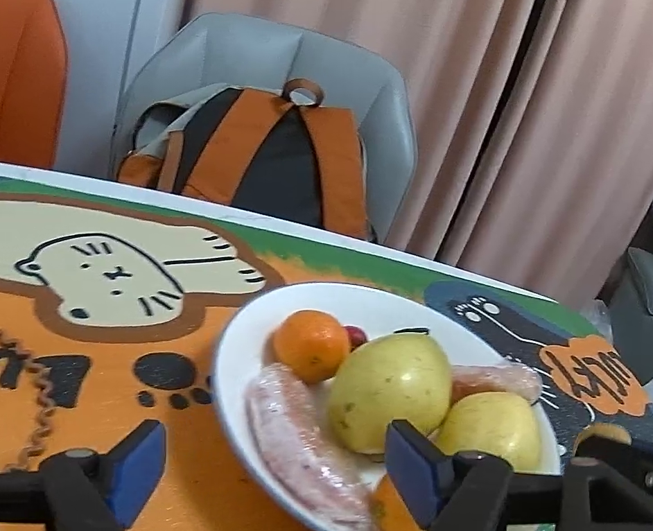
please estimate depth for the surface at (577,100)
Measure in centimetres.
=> 150.8 centimetres
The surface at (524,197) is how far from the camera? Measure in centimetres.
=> 166.9 centimetres
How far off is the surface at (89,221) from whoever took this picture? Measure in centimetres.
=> 39.0 centimetres
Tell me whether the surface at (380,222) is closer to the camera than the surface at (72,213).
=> no
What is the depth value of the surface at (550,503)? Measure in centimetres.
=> 8.3 centimetres
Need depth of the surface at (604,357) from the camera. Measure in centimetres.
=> 48.7 centimetres
